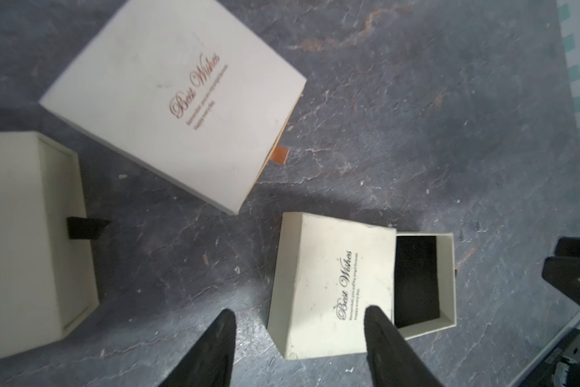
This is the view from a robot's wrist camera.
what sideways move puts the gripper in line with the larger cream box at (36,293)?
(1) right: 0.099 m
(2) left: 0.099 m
2
